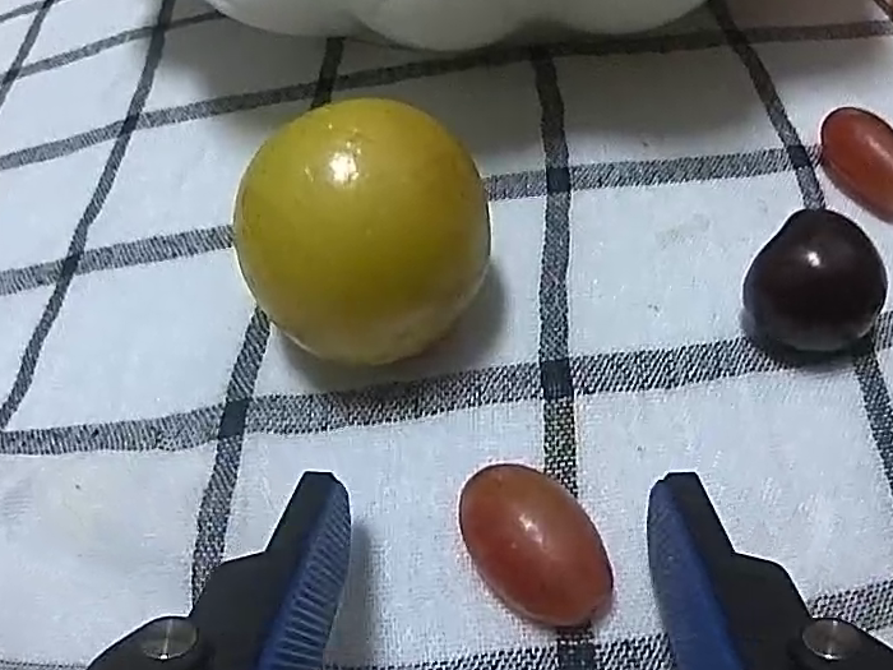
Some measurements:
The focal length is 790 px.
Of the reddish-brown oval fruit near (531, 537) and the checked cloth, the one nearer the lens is the reddish-brown oval fruit.
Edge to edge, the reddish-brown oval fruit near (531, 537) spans 0.019 m.
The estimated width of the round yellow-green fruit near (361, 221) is 0.045 m.
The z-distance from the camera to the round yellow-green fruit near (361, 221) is 0.123 m.
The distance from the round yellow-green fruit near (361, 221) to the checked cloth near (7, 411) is 0.100 m.
